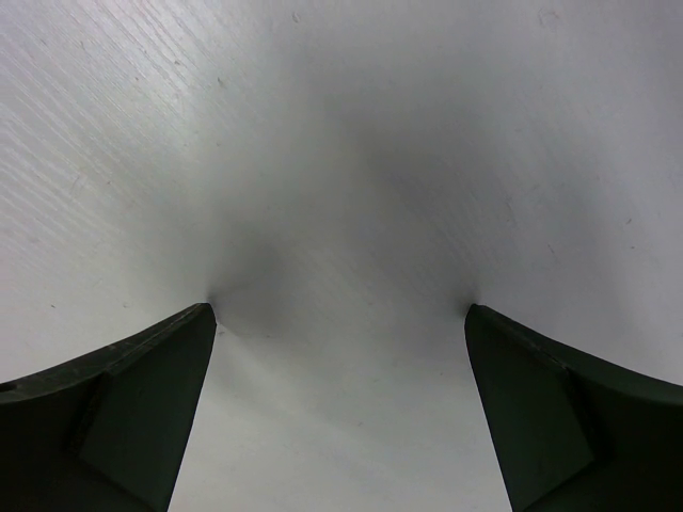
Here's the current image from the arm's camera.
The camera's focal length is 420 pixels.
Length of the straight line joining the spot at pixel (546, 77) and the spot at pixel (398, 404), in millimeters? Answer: 134 mm
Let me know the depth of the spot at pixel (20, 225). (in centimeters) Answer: 13.6 cm
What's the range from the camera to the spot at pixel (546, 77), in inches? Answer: 4.2 in
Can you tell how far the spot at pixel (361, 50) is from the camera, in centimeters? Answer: 10.5 cm
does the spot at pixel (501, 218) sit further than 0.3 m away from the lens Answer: No
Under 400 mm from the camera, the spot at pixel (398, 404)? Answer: Yes
